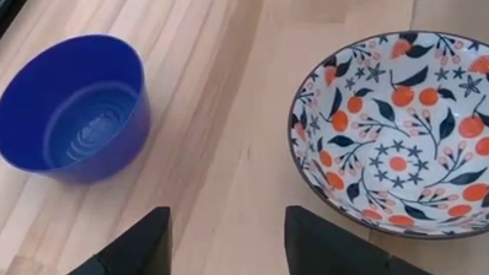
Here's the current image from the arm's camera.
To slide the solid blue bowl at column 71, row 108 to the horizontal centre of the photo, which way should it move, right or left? Right.
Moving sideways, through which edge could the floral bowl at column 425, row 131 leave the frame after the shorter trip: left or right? Right.
